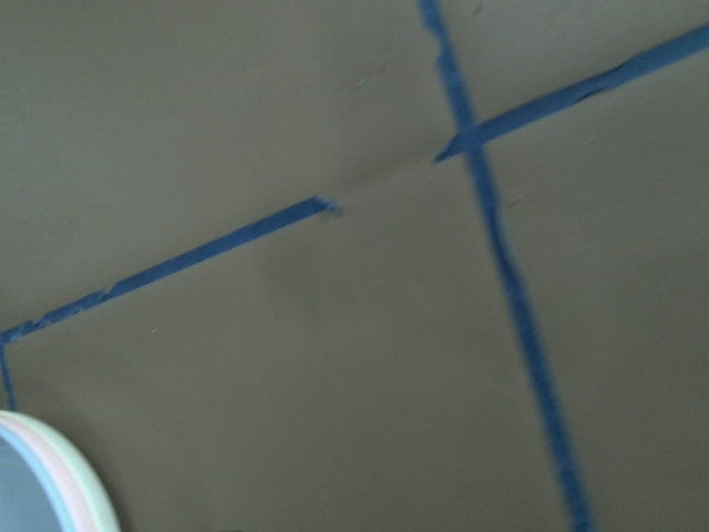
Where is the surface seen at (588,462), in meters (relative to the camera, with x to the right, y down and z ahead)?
(0.107, 0.091, 0.235)

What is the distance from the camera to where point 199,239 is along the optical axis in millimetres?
318

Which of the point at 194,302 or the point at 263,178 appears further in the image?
the point at 194,302

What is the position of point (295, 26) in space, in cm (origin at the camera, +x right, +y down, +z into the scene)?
(-3.4, -13.4, 28.7)

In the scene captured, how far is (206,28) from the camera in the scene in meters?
0.311

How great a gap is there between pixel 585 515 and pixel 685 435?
0.191ft

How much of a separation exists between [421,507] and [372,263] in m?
0.131

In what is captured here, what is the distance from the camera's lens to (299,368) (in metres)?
0.293

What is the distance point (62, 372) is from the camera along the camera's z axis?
369 mm

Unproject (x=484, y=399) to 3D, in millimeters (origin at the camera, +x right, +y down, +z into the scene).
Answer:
(64, 67, 254)

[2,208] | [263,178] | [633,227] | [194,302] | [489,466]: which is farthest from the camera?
[2,208]

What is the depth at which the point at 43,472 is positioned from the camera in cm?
30.8

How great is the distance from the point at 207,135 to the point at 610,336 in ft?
0.812

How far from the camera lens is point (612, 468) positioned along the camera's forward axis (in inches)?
9.12

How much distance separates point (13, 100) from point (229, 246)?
0.748 feet

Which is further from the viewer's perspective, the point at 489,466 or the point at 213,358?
the point at 213,358

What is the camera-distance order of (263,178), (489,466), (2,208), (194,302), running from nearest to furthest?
1. (489,466)
2. (263,178)
3. (194,302)
4. (2,208)

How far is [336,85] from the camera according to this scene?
0.278m

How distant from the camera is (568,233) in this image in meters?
0.236

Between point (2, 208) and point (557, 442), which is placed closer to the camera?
point (557, 442)

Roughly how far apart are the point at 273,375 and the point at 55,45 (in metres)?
0.285

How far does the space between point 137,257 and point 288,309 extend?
0.118 meters

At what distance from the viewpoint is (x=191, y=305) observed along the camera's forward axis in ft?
1.055
